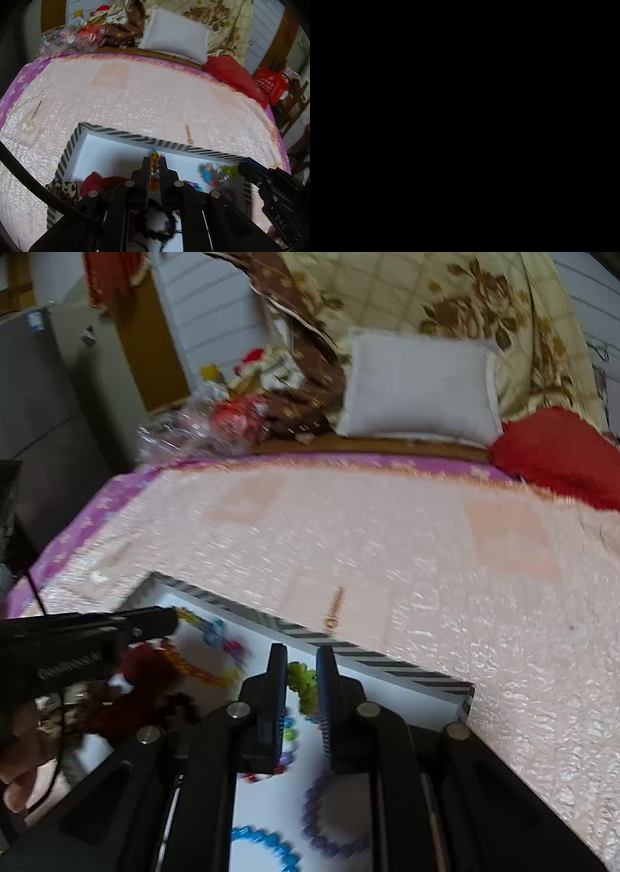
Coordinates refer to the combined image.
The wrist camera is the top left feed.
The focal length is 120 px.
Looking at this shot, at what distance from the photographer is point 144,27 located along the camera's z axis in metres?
0.50

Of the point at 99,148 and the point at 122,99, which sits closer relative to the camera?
the point at 99,148

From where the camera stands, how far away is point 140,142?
184 mm

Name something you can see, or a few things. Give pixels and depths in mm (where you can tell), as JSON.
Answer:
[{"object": "red bag", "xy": [271, 83]}, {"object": "striped box", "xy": [124, 134], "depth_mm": 172}, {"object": "purple flowered sheet", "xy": [17, 85]}, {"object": "bed", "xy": [155, 97], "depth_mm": 280}, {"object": "white pillow", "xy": [174, 42], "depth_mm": 517}, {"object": "orange bead bracelet", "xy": [154, 169]}]

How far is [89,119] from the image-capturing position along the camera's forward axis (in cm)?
21.0

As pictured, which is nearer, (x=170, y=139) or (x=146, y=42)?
(x=170, y=139)

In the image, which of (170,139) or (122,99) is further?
(122,99)

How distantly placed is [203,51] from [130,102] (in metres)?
0.61

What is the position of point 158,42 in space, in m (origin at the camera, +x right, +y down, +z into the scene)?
(0.017, -0.473, 0.516)

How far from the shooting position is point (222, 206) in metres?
0.05

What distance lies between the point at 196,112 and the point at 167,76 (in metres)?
0.15

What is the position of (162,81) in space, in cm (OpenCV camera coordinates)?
(2.2, -13.9, 32.2)

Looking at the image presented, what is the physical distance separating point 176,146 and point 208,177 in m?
0.09

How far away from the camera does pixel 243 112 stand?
0.34m

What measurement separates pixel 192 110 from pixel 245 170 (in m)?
0.20

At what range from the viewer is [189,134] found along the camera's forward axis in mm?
241

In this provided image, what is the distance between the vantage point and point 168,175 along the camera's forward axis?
3.51 inches

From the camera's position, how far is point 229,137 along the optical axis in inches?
10.28
